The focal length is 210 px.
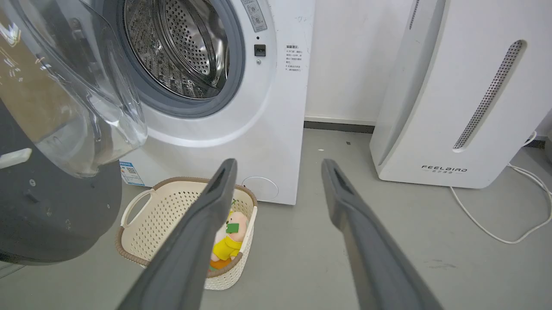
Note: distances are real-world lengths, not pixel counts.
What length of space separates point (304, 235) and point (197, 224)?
1.986ft

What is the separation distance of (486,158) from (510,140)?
3.15 inches

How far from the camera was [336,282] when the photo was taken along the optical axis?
0.52 meters

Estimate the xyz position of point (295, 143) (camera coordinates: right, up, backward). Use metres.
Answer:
(0.051, 0.022, -0.521)

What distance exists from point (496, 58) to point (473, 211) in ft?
1.58

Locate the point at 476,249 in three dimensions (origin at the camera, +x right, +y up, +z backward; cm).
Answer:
(57.6, -27.7, -57.4)

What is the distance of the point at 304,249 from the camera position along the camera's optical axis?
591 millimetres

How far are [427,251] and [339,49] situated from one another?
748mm

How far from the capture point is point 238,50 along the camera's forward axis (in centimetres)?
42.1

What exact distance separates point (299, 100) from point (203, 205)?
39.6 cm

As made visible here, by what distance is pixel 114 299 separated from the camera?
1.605ft

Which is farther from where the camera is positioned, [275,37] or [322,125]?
[322,125]

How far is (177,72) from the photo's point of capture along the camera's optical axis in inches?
32.28

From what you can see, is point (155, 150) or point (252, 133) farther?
point (155, 150)

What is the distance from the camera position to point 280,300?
0.49 meters

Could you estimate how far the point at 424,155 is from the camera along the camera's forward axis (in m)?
0.67

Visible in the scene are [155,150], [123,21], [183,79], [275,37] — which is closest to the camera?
[275,37]

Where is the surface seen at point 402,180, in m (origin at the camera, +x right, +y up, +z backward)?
(0.463, -0.102, -0.762)

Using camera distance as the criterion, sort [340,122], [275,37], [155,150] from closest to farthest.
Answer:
[275,37] → [155,150] → [340,122]

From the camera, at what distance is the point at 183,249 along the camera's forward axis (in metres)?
0.07

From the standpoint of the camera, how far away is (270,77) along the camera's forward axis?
1.456 ft

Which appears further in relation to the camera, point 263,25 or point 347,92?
point 347,92

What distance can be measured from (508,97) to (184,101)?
83.6 cm
